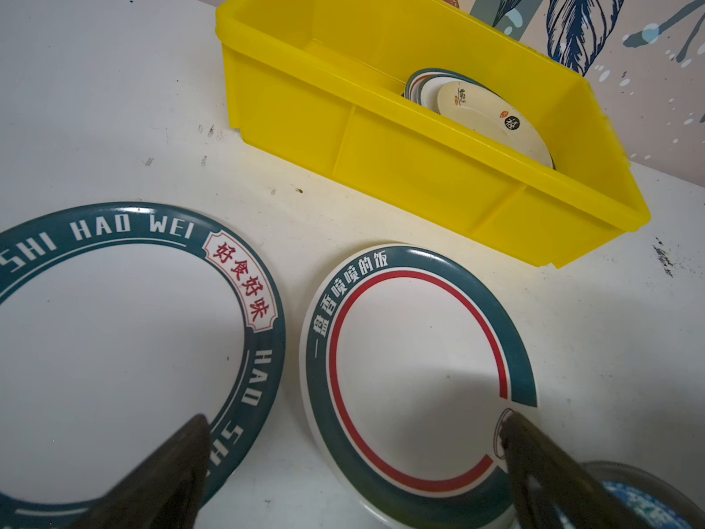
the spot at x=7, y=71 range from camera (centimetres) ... 24.2
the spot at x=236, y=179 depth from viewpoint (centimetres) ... 25.8
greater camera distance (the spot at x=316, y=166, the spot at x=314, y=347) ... spot at x=316, y=166
